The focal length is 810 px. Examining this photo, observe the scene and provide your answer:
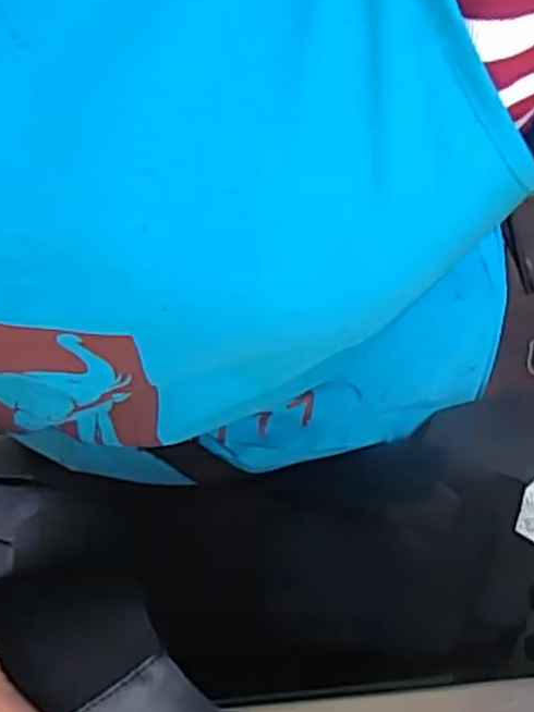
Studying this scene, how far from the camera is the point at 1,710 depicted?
0.856 feet

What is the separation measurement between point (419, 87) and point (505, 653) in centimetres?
35.8

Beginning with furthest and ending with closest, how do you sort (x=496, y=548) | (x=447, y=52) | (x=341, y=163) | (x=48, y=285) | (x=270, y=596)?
(x=496, y=548) → (x=270, y=596) → (x=48, y=285) → (x=341, y=163) → (x=447, y=52)

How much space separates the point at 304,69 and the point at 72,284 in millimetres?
79

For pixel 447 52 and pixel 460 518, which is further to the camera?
pixel 460 518

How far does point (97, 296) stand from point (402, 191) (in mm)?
81

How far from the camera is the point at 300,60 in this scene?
169 millimetres

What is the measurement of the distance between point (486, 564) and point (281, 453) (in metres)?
0.14

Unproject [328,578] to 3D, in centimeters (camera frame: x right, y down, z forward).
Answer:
(3.3, 11.9, 42.2)

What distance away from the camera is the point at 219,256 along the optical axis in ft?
0.66

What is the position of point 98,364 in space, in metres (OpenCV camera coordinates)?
(-0.051, 0.003, 0.250)

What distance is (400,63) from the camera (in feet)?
0.55

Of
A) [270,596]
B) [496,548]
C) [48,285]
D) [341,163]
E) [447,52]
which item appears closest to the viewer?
[447,52]

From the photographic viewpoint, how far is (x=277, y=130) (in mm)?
179

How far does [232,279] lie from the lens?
208 millimetres

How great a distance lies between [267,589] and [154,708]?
0.411 feet

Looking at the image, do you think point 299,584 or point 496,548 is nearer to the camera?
point 299,584

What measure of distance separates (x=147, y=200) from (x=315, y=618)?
282 millimetres

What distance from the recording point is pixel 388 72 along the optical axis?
6.65 inches

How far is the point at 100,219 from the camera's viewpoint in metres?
0.19

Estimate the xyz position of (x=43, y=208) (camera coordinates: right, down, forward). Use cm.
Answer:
(-5.0, -3.2, 18.9)

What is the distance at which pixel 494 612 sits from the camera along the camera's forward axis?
17.45 inches

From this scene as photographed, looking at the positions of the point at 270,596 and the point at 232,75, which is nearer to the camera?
the point at 232,75
